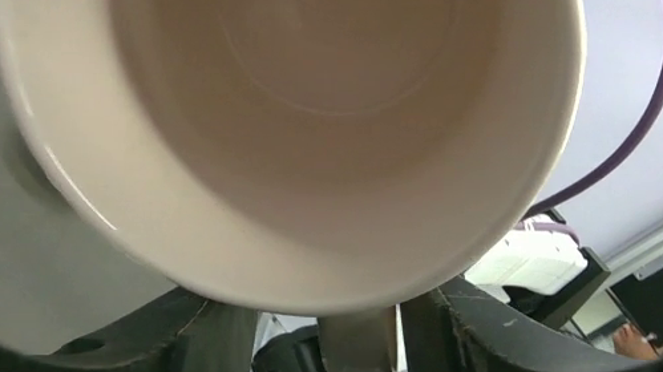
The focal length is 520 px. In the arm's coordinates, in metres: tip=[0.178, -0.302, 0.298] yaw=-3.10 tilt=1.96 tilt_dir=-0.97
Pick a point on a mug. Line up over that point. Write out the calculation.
Mug: at (294, 76)
Going straight down, the gripper lands: below the picture
Gap right in the picture ≈ -0.042 m
Gap up in the picture ≈ -0.009 m (measured parallel to the ground, though from here the point appears above the landing spot)
Picture right, in the arm's axes = (cos(yaw), sin(yaw)) = (cos(-3.10), sin(-3.10)) = (-0.999, -0.042)
Picture up, in the arm's axes = (-sin(yaw), cos(yaw)) = (0.042, -0.999)
Move = gap right × picture right + gap up × picture up = -0.042 × (-0.999, -0.042) + (-0.009) × (0.042, -0.999) = (0.042, 0.011) m
New position = tip + move = (0.178, -0.302) + (0.042, 0.011) = (0.220, -0.291) m
Distance to move = √(0.042² + 0.011²) = 0.043 m
Lined up before the move (within 0.02 m)? 0.043 ≥ 0.02, so no
